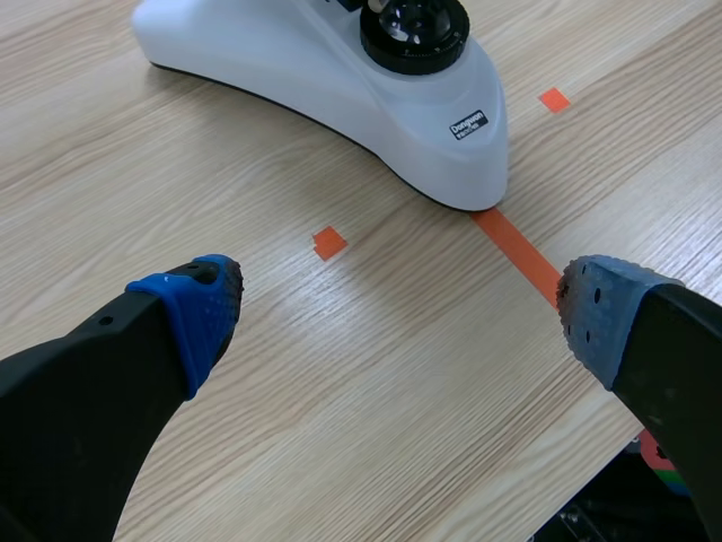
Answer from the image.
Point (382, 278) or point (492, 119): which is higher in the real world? point (492, 119)
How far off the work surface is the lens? approx. 26.7 centimetres
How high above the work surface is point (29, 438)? approx. 20.1 centimetres
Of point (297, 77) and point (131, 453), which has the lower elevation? point (297, 77)
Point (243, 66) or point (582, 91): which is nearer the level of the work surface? point (582, 91)
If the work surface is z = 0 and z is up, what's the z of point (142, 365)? approx. 18.3 centimetres
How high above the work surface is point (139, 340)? approx. 18.6 centimetres
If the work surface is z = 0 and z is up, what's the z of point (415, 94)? approx. 6.7 centimetres
